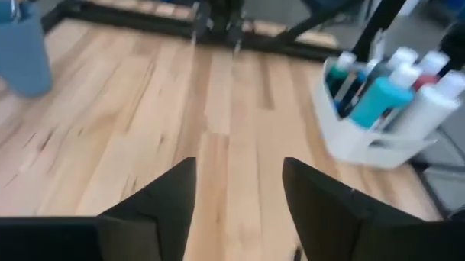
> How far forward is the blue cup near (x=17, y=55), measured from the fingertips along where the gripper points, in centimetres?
24.8
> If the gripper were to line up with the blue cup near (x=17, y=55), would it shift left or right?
left
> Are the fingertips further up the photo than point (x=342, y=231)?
yes
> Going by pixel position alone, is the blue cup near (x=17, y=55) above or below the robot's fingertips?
above
